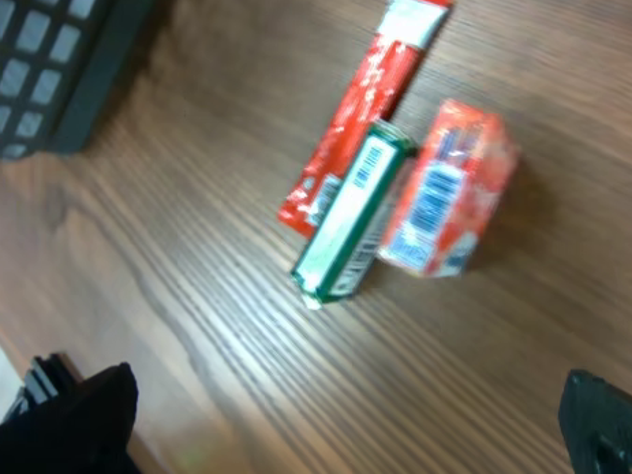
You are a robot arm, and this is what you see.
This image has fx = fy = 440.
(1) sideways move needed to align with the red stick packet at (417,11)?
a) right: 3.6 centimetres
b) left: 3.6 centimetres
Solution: a)
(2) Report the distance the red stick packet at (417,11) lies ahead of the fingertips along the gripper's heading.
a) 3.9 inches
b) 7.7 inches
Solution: b)
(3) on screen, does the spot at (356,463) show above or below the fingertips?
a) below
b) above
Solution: a)
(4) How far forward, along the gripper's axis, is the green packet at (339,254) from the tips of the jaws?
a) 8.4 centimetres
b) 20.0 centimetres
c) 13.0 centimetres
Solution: c)
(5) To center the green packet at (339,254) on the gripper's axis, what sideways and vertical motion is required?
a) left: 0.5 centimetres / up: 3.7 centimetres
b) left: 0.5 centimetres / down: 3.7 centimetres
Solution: b)
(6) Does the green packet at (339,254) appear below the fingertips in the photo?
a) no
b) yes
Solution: a)
